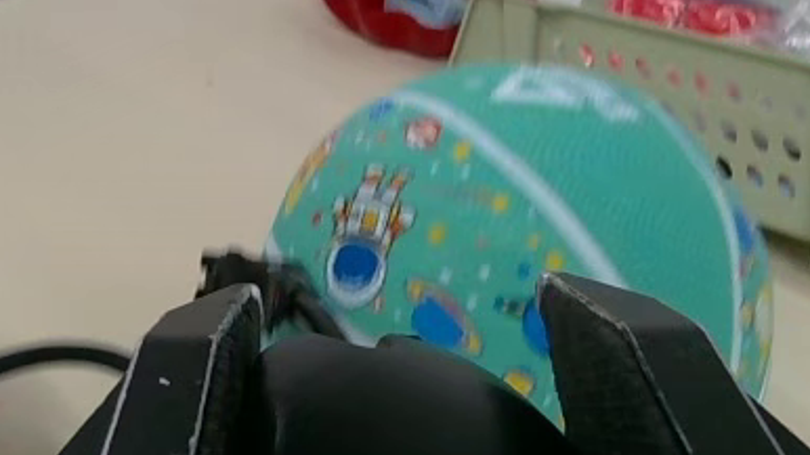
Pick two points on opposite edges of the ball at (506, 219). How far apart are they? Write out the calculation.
Physical span ≈ 15.1 cm
Opposite edges: (319, 144), (771, 325)
Apparent span = √((771 − 319)² + (325 − 144)²) = 487 px
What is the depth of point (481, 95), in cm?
24.5
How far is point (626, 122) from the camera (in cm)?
23.5
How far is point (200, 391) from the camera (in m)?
0.069
